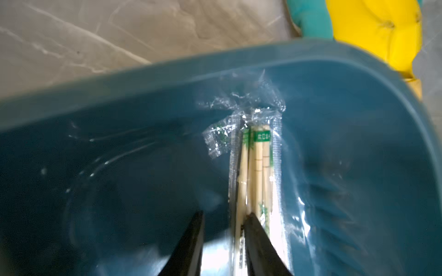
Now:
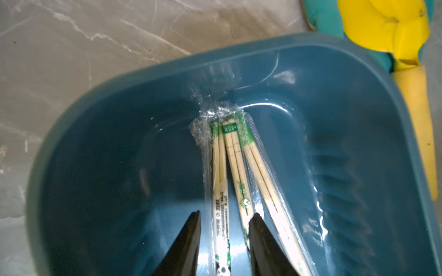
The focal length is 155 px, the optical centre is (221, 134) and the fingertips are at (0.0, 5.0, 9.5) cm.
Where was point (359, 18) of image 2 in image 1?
[351, 21]
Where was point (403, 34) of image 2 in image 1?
[399, 41]
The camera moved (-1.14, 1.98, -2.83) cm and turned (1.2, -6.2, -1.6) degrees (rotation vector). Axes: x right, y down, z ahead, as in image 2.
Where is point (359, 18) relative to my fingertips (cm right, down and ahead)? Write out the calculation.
Same point in image 1: (351, 21)
Lens distortion: small
Without the rotation = (351, 21) rotated by (-1.2, 6.2, 1.6) degrees = (384, 18)
Parallax in x = 384 - 359 = 25 px
Pixels from centre = 384 - 221 = 163 px
Depth = (focal length · move right - pixels from centre · move ahead) / parallax = (155 · (-1.14) - 163 · (-2.83)) / 25 = (-176.7 - (-461.29)) / 25 = 284.59 / 25 = 11.4 cm
Right of the camera ≈ 10.2 cm
Down from the camera ≈ -8.0 cm
Offset = (right, down, depth) - fingertips = (10.2, -8.0, 11.4) - (0.0, 5.0, 9.5) = (10.2, -13.0, 1.9) cm
Would closing now pinch that exact spot? no
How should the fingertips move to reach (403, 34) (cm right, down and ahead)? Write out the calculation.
Same point in image 1: (399, 41)
Lens distortion: small
Without the rotation = (399, 41) rotated by (-1.2, 6.2, 1.6) degrees = (444, 38)
Parallax in x = 444 - 403 = 41 px
Pixels from centre = 444 - 221 = 223 px
Depth = (focal length · move right - pixels from centre · move ahead) / parallax = (155 · (-1.14) - 223 · (-2.83)) / 41 = (-176.7 - (-631.09)) / 41 = 454.39 / 41 = 11.1 cm
Right of the camera ≈ 13.1 cm
Down from the camera ≈ -6.8 cm
Offset = (right, down, depth) - fingertips = (13.1, -6.8, 11.1) - (0.0, 5.0, 9.5) = (13.1, -11.8, 1.6) cm
Would closing now pinch that exact spot? no
